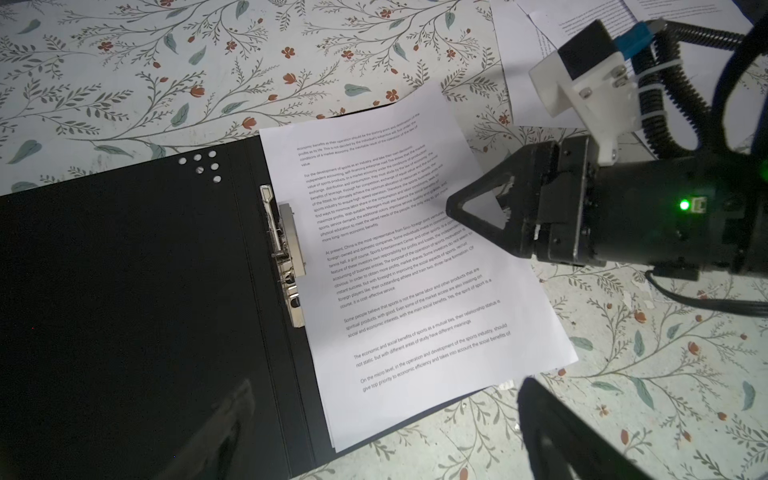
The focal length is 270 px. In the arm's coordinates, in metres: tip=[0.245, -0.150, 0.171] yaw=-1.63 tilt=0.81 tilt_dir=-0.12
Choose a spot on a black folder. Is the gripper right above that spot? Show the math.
Black folder: pixel (158, 371)
Where the gripper would land: (370, 364)
Offset right in the picture ≈ -0.180 m
Offset up in the picture ≈ -0.003 m
Picture right, in the arm's axes = (cos(yaw), sin(yaw)) = (cos(-1.63), sin(-1.63)) = (-0.059, -0.998)
Picture up, in the arm's axes = (-sin(yaw), cos(yaw)) = (0.998, -0.059)
Move = offset right × picture right + offset up × picture up = -0.180 × (-0.059, -0.998) + (-0.003) × (0.998, -0.059) = (0.008, 0.180) m
New position = tip + move = (0.245, -0.150) + (0.008, 0.180) = (0.253, 0.030) m
Distance to move = √(0.008² + 0.180²) = 0.180 m
Lined up (within 0.02 m)? 0.180 ≥ 0.02, so no
